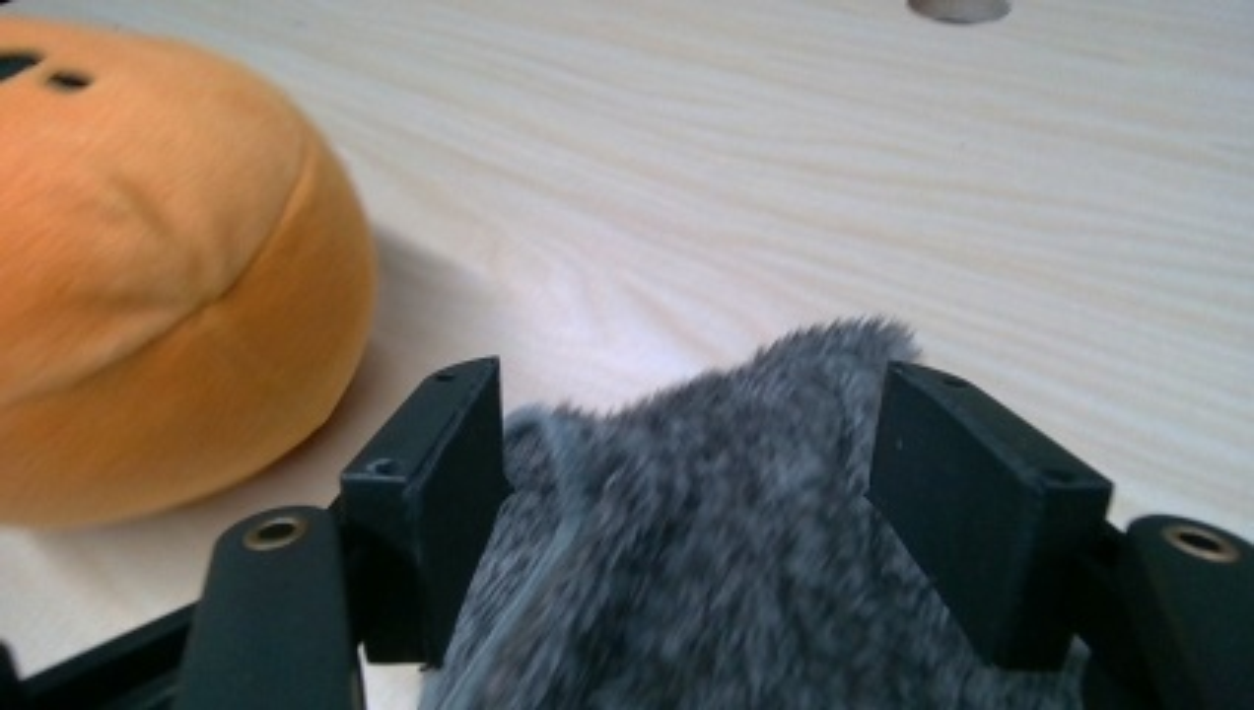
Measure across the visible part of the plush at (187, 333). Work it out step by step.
Physical size: about 10.5 cm
Endpoints: (187, 45), (187, 498)
Apparent size = 498 - 45 = 453 px
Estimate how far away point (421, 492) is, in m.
0.064
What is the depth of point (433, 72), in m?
0.323
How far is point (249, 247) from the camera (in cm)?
13.2
